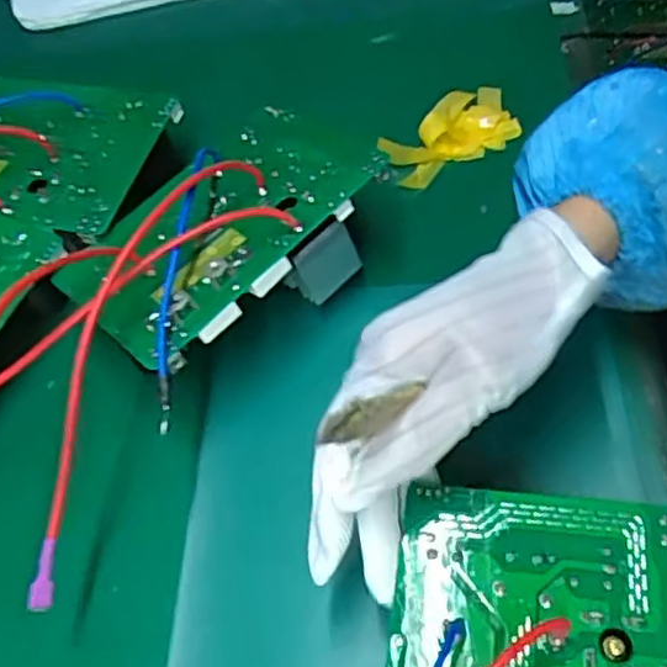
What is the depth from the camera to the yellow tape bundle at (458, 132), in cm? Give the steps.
Edges: (399, 186), (515, 116)
True size across the view ≈ 8.7 cm
Size in pixels = sqrt((515 - 399)^2 + (186 - 116)^2) = 135 px
Focal length ≈ 770 px
Depth = focal length * true size / size in pixels = 770 * 8.7 / 135 = 49.6 cm
